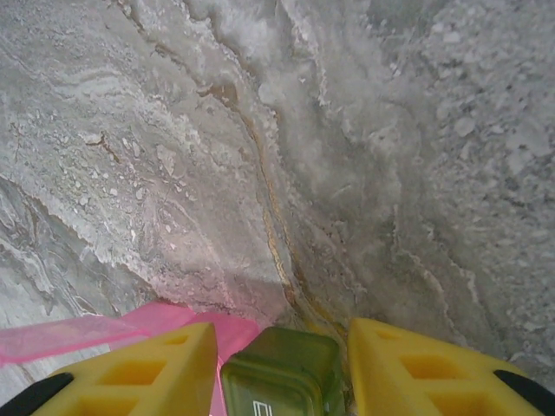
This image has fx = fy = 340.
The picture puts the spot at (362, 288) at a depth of 94 mm.
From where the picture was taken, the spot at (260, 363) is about 91 mm away.
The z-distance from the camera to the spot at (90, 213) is 149 mm.
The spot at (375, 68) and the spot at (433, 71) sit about 13 mm from each other.
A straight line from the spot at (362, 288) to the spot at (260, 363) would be 35 mm long.
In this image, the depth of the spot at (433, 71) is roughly 75 mm.
